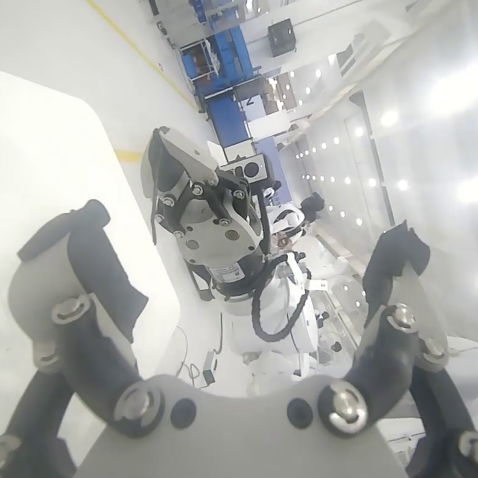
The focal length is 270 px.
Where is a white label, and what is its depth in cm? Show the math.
Position in the image: (223, 275)
Edges: (213, 276), (242, 270)
Size in the image = √((242 - 213)² + (276 - 270)²) = 30 px
True size ≈ 2.8 cm
Distance = focal length · true size / size in the image = 270 · 2.8 / 30 = 25.2 cm
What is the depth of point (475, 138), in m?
4.074
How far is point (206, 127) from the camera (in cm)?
614.4
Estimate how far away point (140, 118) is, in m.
2.756
